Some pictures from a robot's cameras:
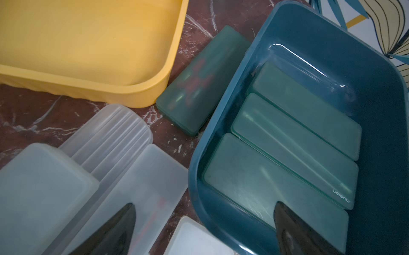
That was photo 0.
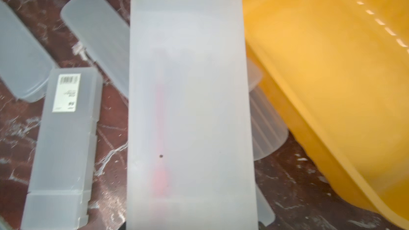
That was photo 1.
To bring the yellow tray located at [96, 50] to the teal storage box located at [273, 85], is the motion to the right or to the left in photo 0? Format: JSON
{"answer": "right"}
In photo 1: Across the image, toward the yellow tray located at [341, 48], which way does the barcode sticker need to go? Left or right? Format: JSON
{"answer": "right"}
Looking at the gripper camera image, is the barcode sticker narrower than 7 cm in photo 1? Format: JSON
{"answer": true}
